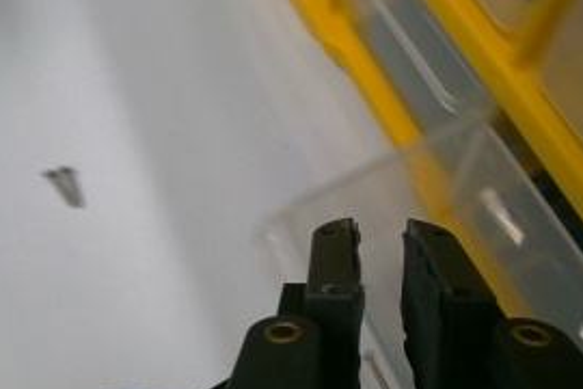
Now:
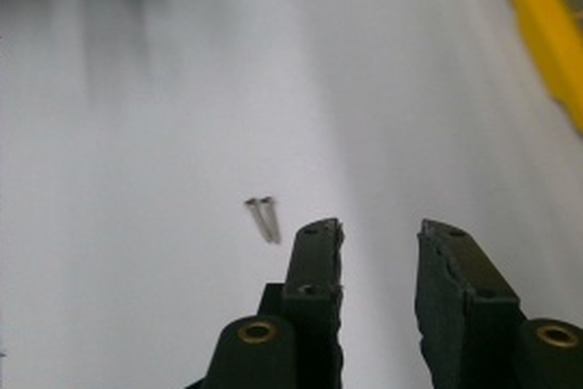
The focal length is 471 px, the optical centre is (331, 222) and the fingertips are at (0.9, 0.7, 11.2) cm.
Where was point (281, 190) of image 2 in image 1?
[79, 160]
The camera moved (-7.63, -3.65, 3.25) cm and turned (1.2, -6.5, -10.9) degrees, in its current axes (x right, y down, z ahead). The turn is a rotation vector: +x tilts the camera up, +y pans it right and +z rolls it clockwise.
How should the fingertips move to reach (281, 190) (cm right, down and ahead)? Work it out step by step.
In image 1: (79, 160)
Lens distortion: small
Without the rotation = (79, 160) rotated by (-1.2, 6.5, 10.9) degrees = (159, 134)
Shift in x = 159 − 281 = -122 px
Pixels from centre = 159 − 331 = -172 px
Depth = (focal length × move right − pixels from centre × move ahead) / shift = (471 × (-7.63) − (-172) × 3.25) / (-122) = (-3593.73 − (-559)) / (-122) = -3034.73 / (-122) = 24.9 cm
Right of the camera = (x − centre x) × depth / focal length = (281 − 331) × 24.9 / 471 = -2.6 cm
Down from the camera = (y − centre y) × depth / focal length = (190 − 222) × 24.9 / 471 = -1.7 cm
Offset = (right, down, depth) − fingertips = (-2.6, -1.7, 24.9) − (0.9, 0.7, 11.2) = (-3.5, -2.4, 13.7) cm
Between the fingers? no
